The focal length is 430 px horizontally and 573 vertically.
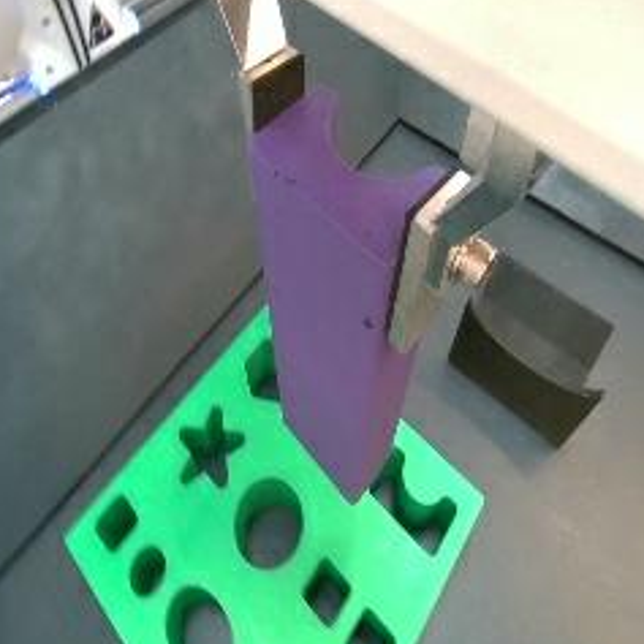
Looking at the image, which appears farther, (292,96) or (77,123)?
(77,123)

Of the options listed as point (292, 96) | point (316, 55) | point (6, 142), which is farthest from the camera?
point (316, 55)

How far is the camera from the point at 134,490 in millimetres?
327

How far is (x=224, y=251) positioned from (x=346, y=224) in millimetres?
351

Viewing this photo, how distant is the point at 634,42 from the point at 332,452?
0.190 m

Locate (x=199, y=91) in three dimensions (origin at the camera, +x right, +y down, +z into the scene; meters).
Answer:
(-0.127, -0.180, 0.440)

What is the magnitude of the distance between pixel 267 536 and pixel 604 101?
0.345m

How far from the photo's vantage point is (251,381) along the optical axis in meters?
0.403

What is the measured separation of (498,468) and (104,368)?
1.213 ft

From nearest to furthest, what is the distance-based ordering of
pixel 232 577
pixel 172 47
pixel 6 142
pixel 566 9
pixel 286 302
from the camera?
pixel 566 9 < pixel 286 302 < pixel 232 577 < pixel 6 142 < pixel 172 47

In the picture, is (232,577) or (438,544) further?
(438,544)

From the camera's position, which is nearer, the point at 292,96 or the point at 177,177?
the point at 292,96

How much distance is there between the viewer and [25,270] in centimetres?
35.1

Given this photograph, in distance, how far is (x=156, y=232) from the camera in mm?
415

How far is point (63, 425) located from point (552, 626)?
42.7 centimetres

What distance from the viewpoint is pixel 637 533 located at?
0.364m

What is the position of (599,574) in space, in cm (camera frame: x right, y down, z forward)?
(22.8, 15.6, 34.9)

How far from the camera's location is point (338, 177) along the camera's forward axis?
136mm

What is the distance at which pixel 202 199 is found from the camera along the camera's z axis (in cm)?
44.2

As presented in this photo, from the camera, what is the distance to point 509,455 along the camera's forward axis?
395 millimetres

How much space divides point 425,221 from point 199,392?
0.295 metres

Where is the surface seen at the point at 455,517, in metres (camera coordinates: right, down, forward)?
(0.101, 0.111, 0.322)

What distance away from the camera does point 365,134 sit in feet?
1.884
